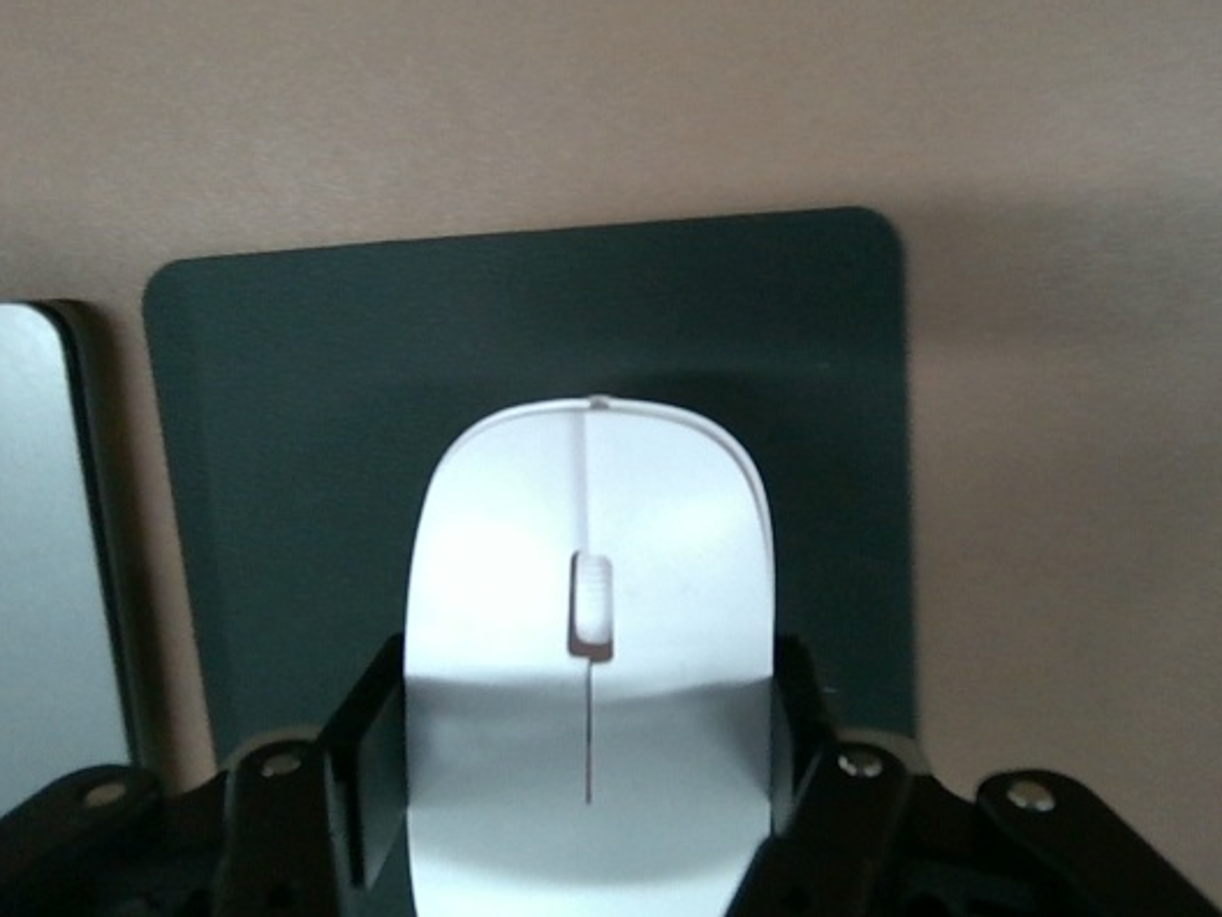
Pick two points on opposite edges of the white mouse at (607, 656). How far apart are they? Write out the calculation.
Real size ≈ 5.5 cm
Edges: (406, 656), (771, 656)
Size in the image = 771 − 406 = 365 px
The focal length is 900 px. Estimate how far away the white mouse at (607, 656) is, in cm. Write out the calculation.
Distance from the camera = focal length × real size / size in the image = 900 × 5.5 / 365 = 13.6 cm
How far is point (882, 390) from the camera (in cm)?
19.2
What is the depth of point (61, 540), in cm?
18.8
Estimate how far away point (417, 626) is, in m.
0.133
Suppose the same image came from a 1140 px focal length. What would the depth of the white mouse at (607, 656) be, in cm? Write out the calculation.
Distance from the camera = focal length × real size / size in the image = 1140 × 5.5 / 365 = 17.2 cm
